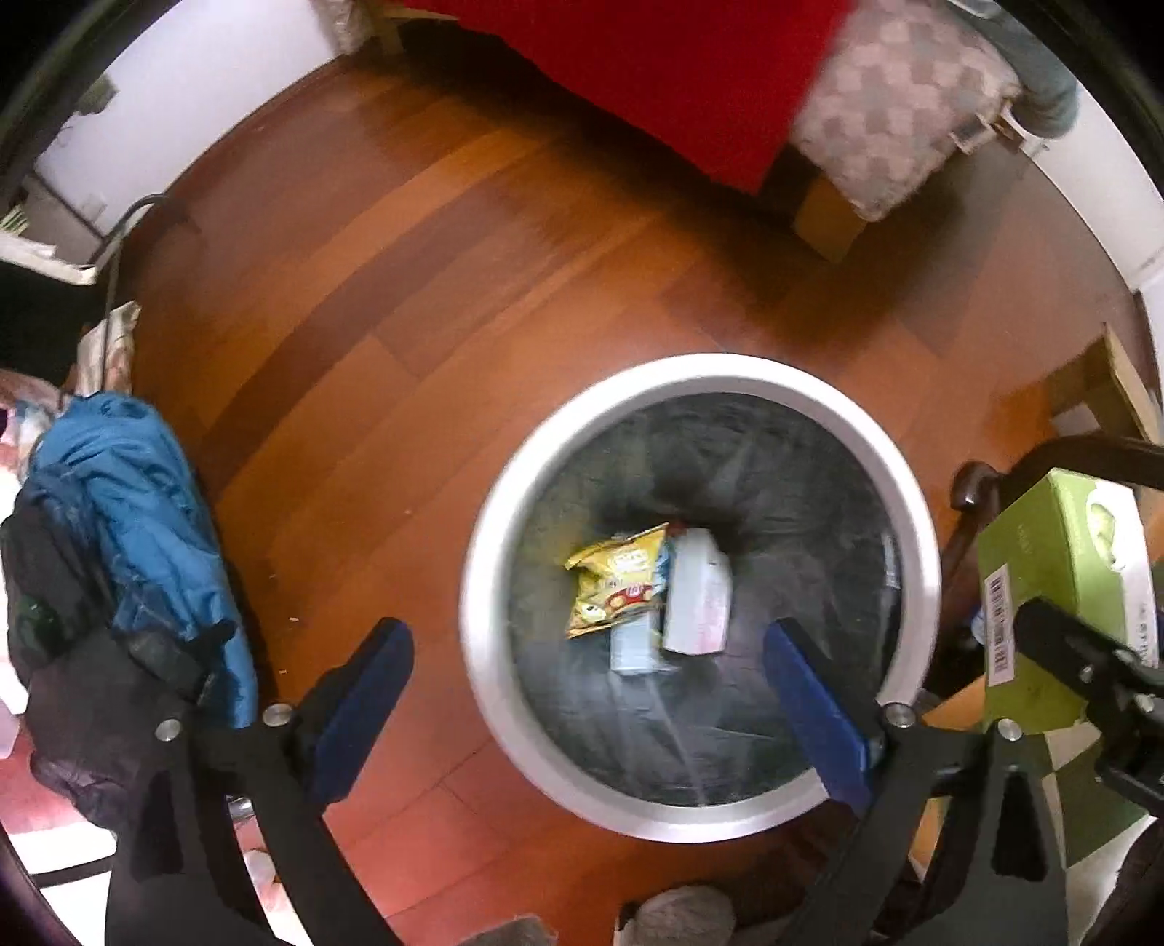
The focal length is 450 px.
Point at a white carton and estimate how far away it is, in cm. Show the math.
Pixel: (698, 596)
Edges: (694, 656), (703, 528)
Size in pixels = √((703 - 694)² + (656 - 528)²) = 128 px
Physical size ≈ 11.8 cm
Distance = focal length × physical size / size in pixels = 450 × 11.8 / 128 = 41.5 cm
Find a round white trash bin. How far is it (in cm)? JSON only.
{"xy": [508, 502], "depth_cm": 19.5}
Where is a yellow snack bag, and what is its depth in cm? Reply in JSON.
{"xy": [614, 578], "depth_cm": 33.3}
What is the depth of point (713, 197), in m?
0.569
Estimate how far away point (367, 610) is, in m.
0.458
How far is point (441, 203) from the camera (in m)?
0.575
